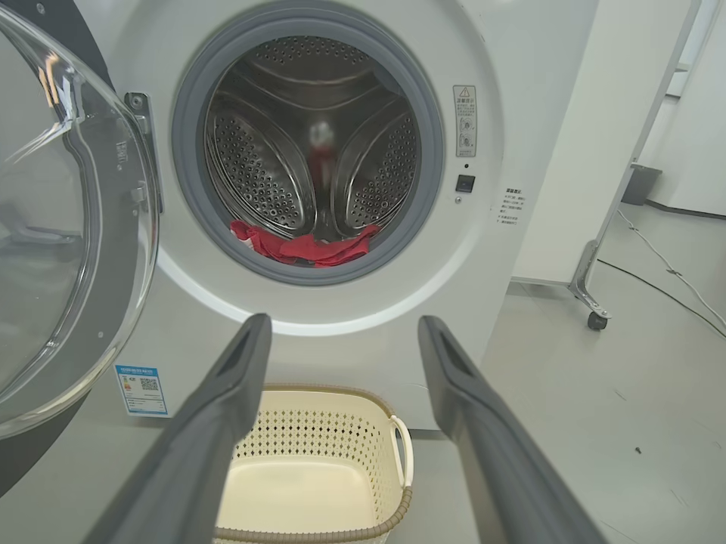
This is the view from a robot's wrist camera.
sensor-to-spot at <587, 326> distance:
109.1 centimetres
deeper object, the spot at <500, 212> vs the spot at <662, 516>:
the spot at <662, 516>
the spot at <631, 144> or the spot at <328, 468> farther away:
the spot at <631, 144>
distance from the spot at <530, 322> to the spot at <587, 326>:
18.1 centimetres
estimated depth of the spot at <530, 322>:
106.5 centimetres
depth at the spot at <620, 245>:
179.0 centimetres
